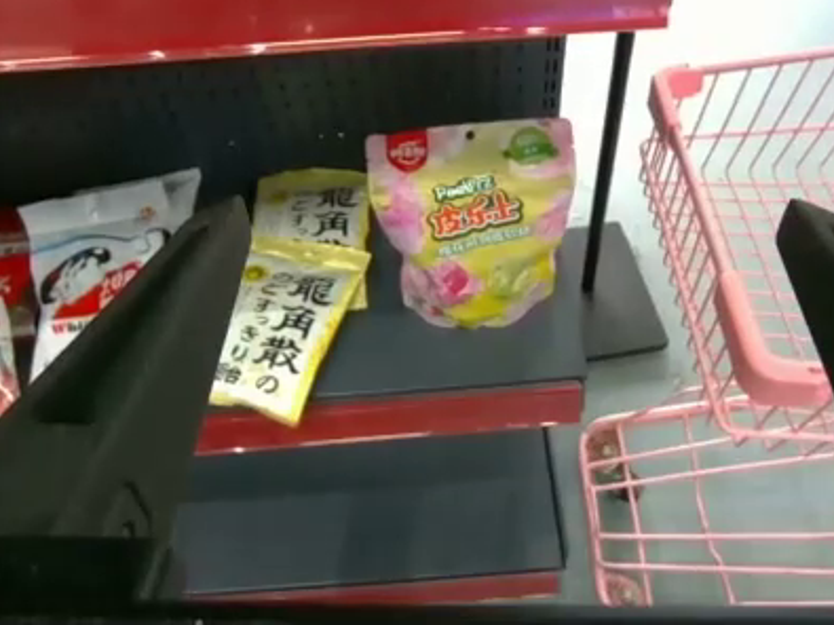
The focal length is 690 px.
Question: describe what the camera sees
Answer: Bagged snacks or candies sit on a dark shelf with red edging, with a pink wire shopping cart to the right and dark gripper fingers in the foreground.

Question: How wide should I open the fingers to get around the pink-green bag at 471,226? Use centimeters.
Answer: 15.8

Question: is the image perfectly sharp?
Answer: No, it's a bit soft.

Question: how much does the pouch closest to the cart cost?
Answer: Can't tell, no price visible.

